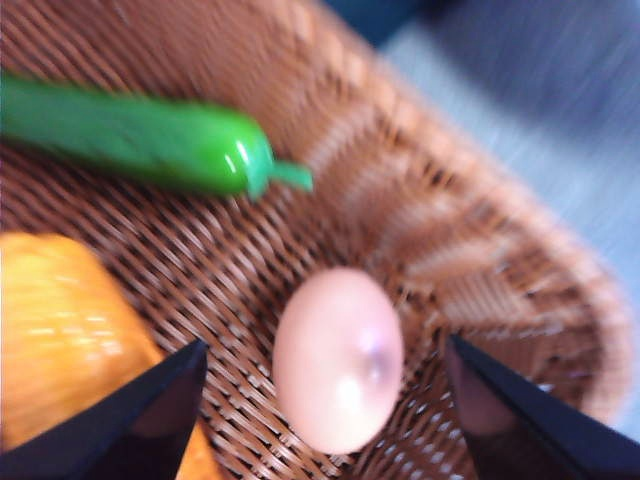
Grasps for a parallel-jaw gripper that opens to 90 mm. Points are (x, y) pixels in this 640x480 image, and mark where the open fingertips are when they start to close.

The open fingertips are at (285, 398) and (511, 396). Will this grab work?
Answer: No

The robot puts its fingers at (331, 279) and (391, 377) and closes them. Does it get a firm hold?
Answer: No

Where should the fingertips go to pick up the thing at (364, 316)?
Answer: [[243, 351], [412, 352]]

